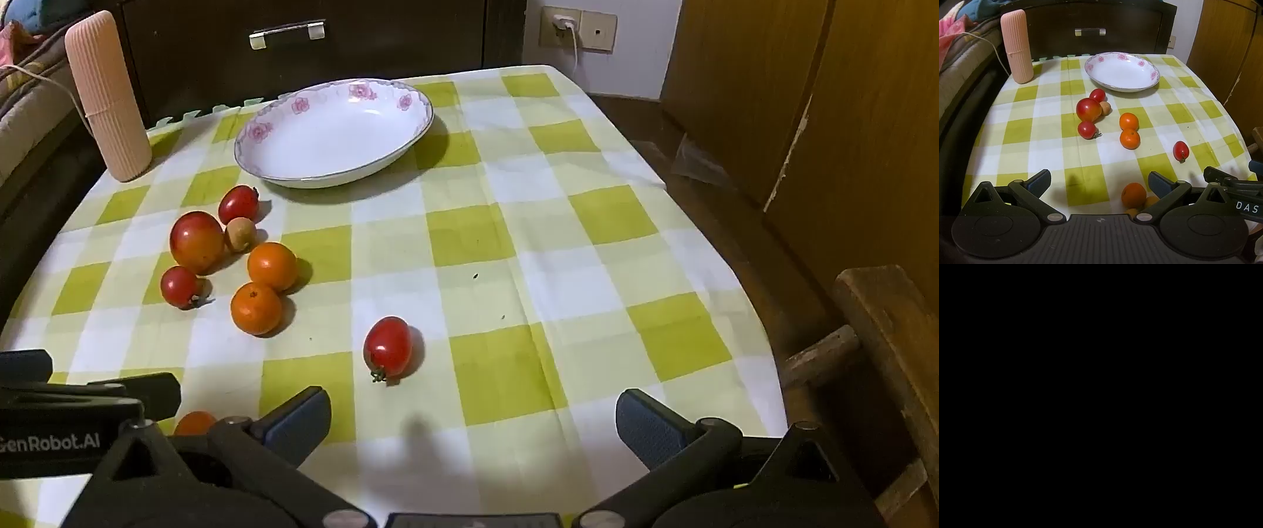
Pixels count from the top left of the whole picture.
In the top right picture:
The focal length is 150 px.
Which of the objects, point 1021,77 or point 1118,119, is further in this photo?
point 1021,77

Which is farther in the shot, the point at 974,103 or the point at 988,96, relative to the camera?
the point at 988,96

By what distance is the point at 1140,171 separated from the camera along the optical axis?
219mm

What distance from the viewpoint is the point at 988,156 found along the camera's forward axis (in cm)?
20.8

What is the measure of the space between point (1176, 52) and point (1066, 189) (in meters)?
1.060

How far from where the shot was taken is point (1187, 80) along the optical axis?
38.0cm

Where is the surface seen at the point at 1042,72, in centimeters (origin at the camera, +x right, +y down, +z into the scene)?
(-16.0, -17.8, 36.8)

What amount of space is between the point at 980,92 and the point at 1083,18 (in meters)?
0.343

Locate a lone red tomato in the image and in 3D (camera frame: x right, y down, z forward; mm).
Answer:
(1180, 150), at (130, 22, 221)

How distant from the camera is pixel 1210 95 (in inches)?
13.71

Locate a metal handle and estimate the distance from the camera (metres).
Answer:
[1089,31], 0.363 metres

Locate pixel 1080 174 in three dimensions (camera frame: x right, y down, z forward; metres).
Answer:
(-0.029, 0.053, 0.210)

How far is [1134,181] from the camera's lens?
20.8cm

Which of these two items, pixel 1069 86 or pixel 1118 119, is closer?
pixel 1118 119

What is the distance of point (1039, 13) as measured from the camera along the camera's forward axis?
0.299 metres

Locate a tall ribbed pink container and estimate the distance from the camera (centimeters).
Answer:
(1017, 46), 25.0 centimeters

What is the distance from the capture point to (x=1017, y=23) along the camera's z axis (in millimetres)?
208

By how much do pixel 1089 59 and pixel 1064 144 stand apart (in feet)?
0.778

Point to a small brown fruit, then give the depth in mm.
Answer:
(1105, 108), 270 mm

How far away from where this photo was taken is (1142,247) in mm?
42

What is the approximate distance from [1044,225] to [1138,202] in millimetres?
143
